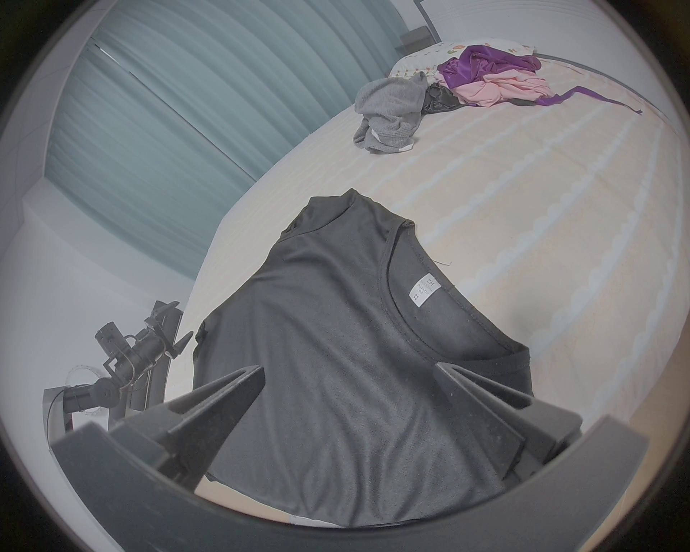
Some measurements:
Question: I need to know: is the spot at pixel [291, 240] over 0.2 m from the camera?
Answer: Yes.

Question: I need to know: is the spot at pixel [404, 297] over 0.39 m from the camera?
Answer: No.

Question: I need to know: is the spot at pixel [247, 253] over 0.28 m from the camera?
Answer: Yes.

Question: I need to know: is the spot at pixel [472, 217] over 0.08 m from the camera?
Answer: Yes.

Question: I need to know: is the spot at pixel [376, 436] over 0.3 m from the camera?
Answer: No.

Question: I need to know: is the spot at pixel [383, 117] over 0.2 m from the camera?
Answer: Yes.

